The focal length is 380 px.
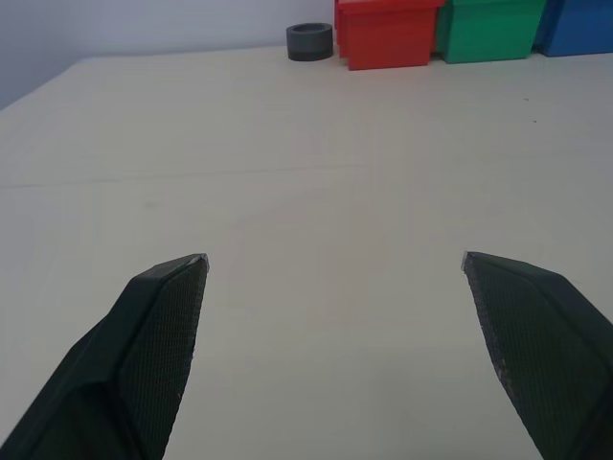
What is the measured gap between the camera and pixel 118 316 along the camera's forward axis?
66mm

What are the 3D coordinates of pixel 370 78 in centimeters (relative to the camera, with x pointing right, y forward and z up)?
(7.9, 47.5, 19.2)

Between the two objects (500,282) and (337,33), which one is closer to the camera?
(500,282)

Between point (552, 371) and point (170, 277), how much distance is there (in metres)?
0.076

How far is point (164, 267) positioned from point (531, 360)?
0.079 metres

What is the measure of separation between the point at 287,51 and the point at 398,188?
39.5 cm

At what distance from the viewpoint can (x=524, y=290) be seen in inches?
3.01

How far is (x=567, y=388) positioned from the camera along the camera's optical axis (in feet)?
0.211

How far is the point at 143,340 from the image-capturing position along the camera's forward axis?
0.212ft

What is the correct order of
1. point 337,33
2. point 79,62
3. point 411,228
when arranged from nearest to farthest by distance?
point 411,228 < point 337,33 < point 79,62

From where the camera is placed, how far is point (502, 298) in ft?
0.278

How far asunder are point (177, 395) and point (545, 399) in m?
0.072

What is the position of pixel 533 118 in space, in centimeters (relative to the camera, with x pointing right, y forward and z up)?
(22.0, 36.4, 10.9)

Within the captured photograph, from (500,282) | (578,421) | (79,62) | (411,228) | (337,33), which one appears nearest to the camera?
(578,421)

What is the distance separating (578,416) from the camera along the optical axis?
62mm

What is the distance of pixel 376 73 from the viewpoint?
0.490m

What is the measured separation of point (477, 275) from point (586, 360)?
3.7 cm

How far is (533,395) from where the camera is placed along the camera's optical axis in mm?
73

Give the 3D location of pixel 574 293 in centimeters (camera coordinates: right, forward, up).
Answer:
(5.1, 7.1, -1.2)

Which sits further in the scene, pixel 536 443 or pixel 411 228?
pixel 411 228

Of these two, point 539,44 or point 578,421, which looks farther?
point 539,44

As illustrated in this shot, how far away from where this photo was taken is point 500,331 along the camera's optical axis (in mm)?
85

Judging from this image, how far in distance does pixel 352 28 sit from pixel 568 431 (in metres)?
0.521
